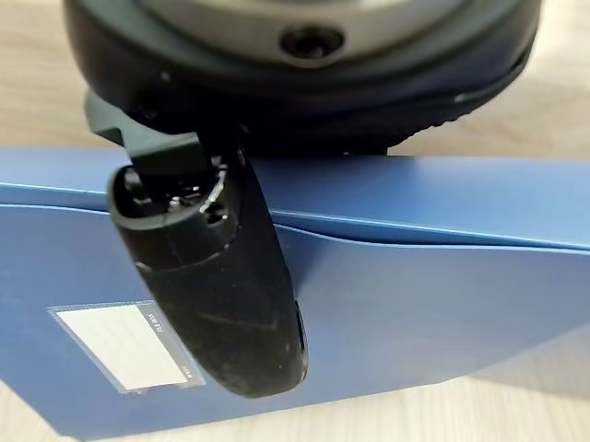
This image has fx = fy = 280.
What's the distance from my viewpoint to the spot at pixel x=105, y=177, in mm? 82mm
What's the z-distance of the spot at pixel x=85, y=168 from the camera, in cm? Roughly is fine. 8cm
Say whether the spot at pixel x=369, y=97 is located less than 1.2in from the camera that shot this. no
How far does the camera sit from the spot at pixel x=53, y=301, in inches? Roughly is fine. 4in
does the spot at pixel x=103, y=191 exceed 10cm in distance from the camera no
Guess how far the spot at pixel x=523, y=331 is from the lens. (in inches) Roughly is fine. 5in
